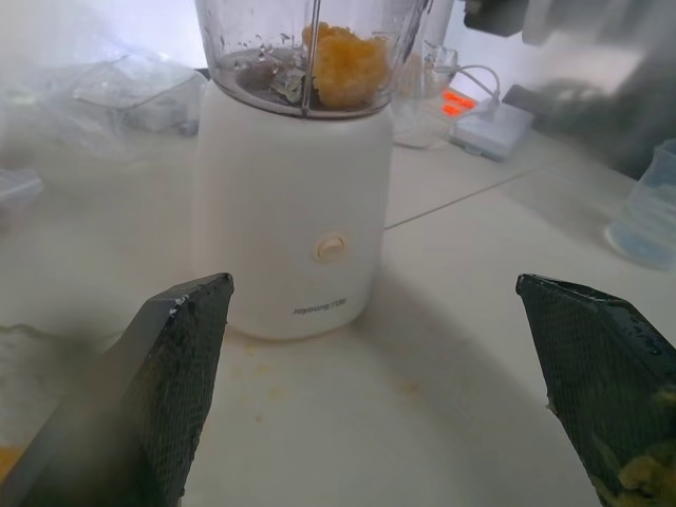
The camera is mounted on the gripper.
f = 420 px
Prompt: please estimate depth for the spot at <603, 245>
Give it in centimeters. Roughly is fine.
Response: Approximately 46cm

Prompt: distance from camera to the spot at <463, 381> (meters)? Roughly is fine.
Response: Approximately 0.28m

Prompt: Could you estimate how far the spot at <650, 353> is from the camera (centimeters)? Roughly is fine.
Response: Approximately 6cm

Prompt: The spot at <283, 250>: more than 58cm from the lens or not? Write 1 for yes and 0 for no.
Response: 0

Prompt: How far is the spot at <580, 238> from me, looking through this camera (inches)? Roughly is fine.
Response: Approximately 18in

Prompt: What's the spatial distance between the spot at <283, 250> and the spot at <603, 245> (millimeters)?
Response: Approximately 398mm

